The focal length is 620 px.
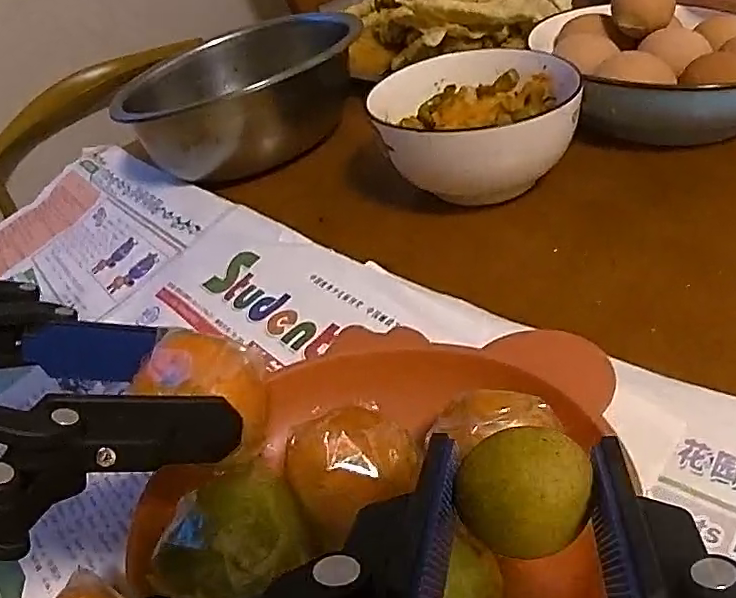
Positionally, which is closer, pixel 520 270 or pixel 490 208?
pixel 520 270

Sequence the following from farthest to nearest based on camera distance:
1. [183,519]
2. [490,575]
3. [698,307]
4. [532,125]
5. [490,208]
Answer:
1. [490,208]
2. [532,125]
3. [698,307]
4. [183,519]
5. [490,575]

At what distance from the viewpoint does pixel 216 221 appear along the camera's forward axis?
1.190 ft

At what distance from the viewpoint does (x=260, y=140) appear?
14.86 inches

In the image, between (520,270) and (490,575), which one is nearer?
(490,575)

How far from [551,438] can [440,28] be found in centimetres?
39.9

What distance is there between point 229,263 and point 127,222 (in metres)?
0.13

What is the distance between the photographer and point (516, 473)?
0.10 m

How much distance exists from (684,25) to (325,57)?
25.9 centimetres

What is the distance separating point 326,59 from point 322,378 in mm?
224

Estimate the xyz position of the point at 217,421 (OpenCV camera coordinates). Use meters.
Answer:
(-0.040, 0.031, 0.155)

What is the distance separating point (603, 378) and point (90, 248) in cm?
35.1

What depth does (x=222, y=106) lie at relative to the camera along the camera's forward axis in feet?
1.13

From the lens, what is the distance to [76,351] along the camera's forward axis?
181 mm

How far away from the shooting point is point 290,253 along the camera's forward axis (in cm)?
31.1

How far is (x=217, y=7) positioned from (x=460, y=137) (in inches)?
43.08

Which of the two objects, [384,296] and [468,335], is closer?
[468,335]

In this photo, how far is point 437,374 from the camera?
20.9 cm

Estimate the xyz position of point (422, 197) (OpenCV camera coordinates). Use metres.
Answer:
(0.030, -0.057, 0.341)

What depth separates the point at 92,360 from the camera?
0.18m

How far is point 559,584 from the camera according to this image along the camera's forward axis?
0.15 m

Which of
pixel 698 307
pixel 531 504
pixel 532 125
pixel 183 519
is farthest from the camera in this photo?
pixel 532 125

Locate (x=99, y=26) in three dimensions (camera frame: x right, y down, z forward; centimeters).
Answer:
(-53.1, -49.1, 99.4)
